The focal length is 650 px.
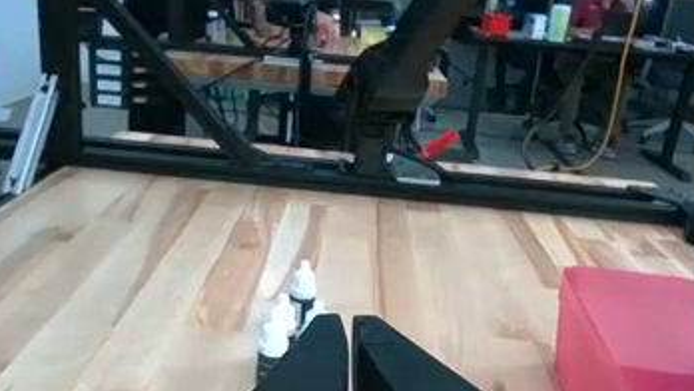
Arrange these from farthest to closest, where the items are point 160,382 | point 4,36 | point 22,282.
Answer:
point 4,36
point 22,282
point 160,382

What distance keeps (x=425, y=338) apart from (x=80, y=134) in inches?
19.89

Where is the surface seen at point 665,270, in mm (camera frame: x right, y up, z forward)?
(301, -72, 634)

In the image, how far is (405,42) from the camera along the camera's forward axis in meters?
0.656

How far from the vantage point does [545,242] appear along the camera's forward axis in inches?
26.52

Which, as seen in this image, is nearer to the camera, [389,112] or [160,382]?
[160,382]

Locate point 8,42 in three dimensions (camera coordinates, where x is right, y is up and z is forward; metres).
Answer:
(-1.534, 0.693, 2.885)

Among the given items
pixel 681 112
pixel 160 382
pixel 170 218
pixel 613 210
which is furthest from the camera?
pixel 681 112

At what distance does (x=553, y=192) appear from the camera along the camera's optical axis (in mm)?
797

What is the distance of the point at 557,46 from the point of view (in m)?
3.548

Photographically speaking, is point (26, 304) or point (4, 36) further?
point (4, 36)

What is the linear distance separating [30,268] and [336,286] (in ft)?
0.806

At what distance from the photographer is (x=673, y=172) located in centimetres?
371.7

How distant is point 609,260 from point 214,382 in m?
0.424

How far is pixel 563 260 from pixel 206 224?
34.4cm

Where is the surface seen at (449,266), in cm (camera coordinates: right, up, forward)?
(9.2, -6.5, 59.3)

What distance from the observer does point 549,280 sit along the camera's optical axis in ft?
1.922

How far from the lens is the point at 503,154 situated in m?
3.576

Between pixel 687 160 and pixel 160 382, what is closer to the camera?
pixel 160 382

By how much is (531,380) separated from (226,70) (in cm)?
134.6

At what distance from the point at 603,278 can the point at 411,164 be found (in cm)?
41.6

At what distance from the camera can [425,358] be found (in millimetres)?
87

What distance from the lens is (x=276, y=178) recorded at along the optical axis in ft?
2.512
